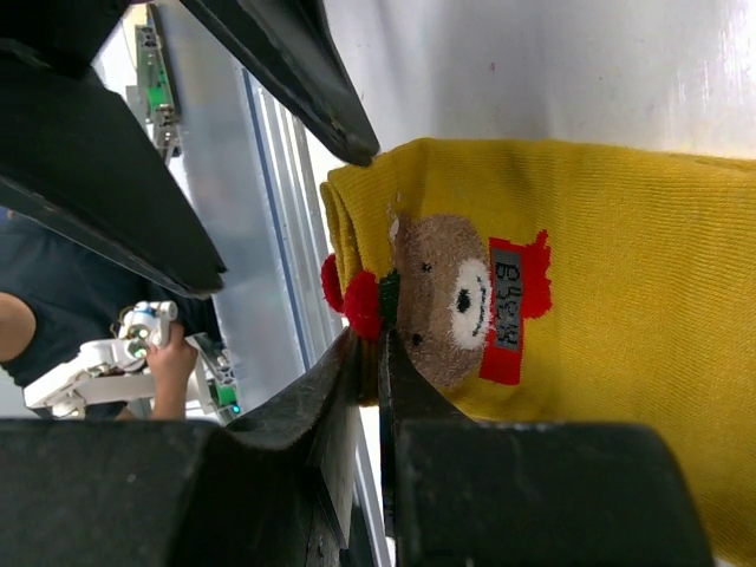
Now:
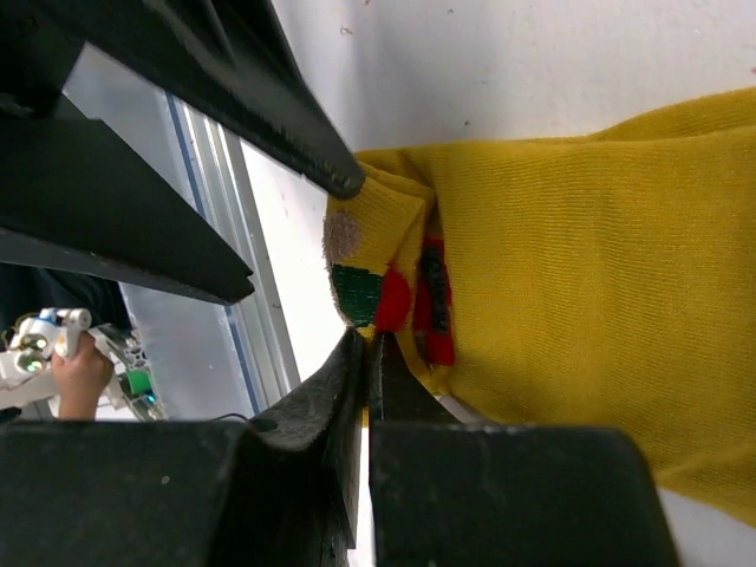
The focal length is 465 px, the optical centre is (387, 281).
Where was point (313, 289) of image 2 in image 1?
hidden
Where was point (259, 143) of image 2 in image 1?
moved
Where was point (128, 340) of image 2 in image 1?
[219, 358]
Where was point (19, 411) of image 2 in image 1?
[125, 404]
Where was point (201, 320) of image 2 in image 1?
[284, 369]
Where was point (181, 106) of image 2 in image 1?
[277, 195]
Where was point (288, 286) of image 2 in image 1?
hidden
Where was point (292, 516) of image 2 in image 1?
on the gripper
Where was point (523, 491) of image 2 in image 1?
on the gripper
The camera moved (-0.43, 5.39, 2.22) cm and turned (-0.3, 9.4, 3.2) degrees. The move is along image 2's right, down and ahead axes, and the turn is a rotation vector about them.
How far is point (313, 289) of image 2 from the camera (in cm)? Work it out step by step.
In image 1: hidden, so can't triangulate
Depth by eye ≈ 22.6 cm
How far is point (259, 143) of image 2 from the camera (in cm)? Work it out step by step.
In image 1: it moved, so can't triangulate
Depth by eye ≈ 9.3 cm
